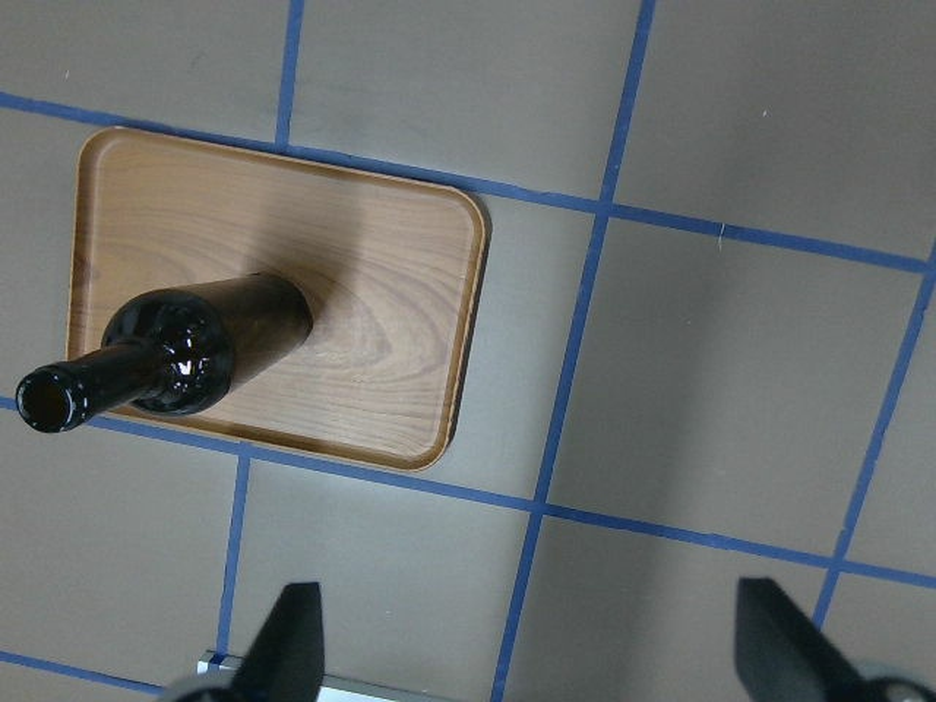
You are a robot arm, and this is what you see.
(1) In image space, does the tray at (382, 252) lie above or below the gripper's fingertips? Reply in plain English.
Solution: The tray at (382, 252) appears above the gripper's fingertips in the photo.
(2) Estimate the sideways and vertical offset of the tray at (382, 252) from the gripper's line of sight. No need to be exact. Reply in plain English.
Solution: 0.08 metres to the left and 0.10 metres up to line up with the tray at (382, 252).
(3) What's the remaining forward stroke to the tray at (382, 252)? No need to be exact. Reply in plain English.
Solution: 0.36 metres in the pointing direction.
